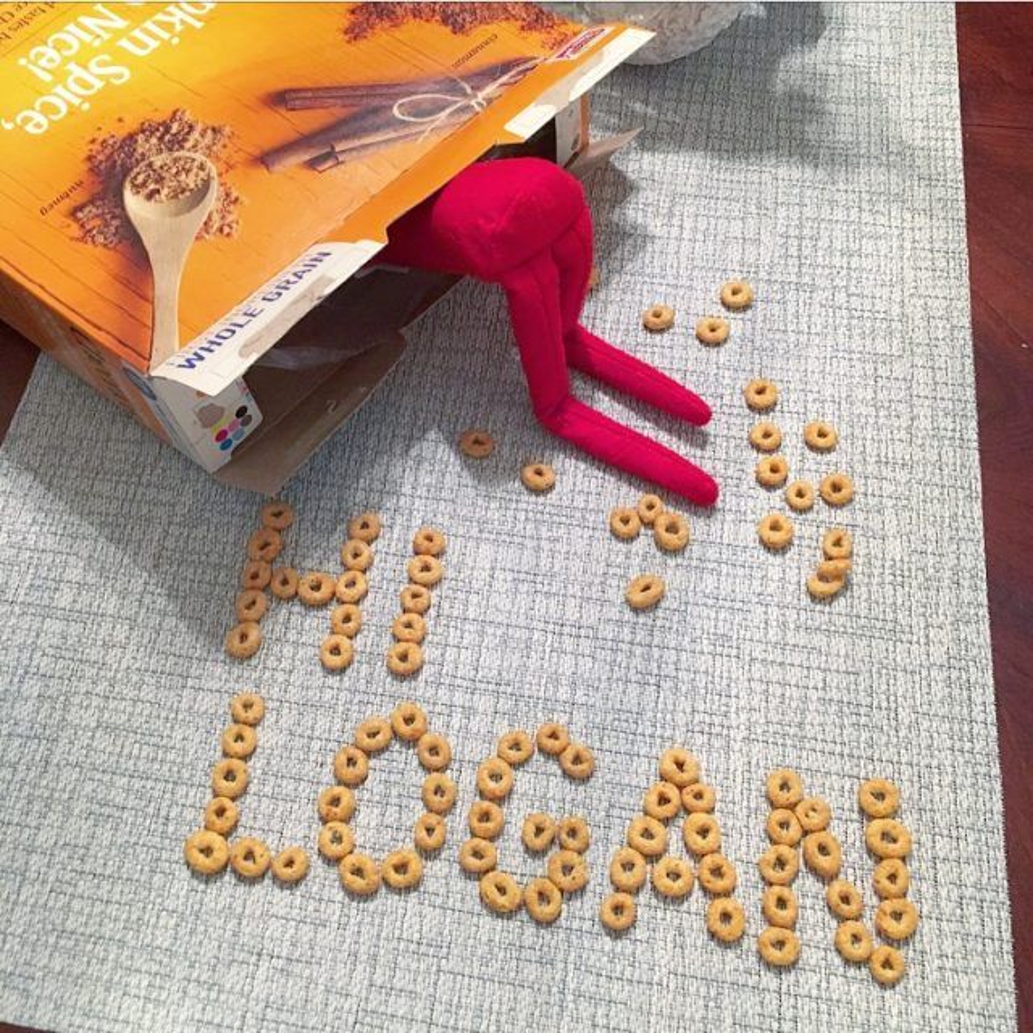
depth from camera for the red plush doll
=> 62.2 cm
